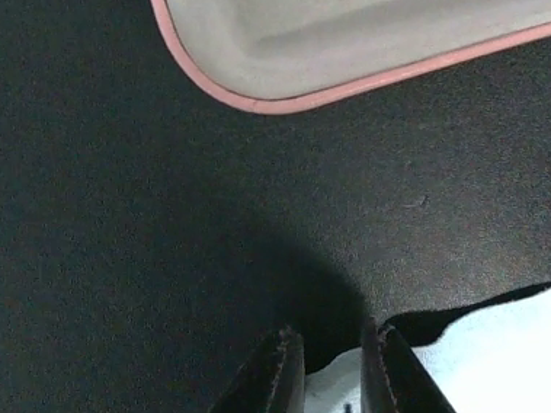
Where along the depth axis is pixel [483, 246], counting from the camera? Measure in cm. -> Around 9.9 centimeters.
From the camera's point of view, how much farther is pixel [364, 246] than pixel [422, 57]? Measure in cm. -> Around 2.1 centimeters deeper.
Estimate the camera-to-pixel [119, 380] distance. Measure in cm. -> Around 10.0 centimeters.
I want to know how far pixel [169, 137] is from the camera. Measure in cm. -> The camera is 9.1 centimeters from pixel [169, 137].
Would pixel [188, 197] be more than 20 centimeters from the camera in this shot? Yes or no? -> No.
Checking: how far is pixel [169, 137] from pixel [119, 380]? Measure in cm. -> Close to 4.1 centimeters.
